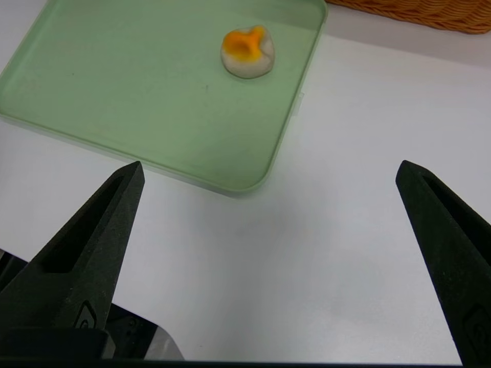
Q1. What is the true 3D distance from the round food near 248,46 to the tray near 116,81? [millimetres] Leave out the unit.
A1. 176

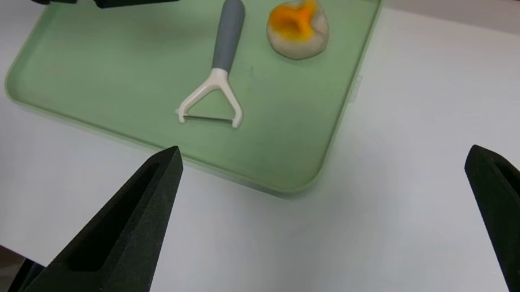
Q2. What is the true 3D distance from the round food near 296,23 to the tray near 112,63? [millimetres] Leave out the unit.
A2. 218

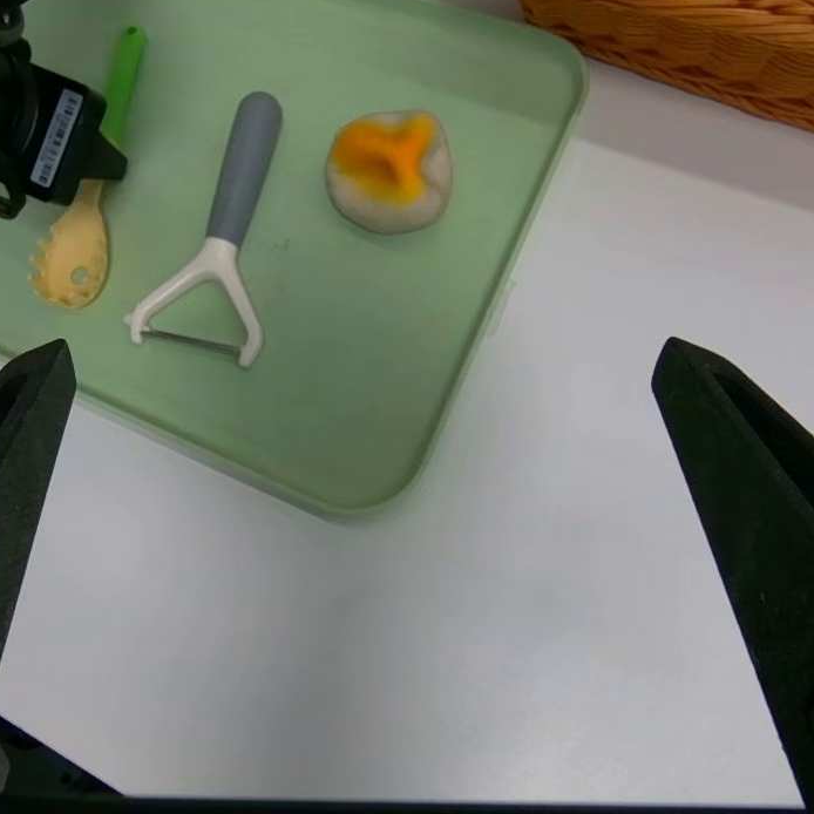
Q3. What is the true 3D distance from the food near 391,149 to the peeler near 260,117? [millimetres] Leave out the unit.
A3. 81

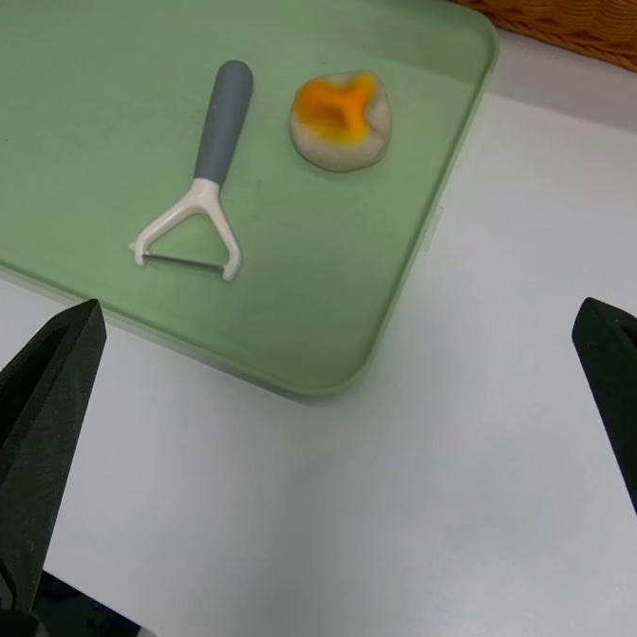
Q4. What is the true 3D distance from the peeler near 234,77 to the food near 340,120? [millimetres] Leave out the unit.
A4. 86

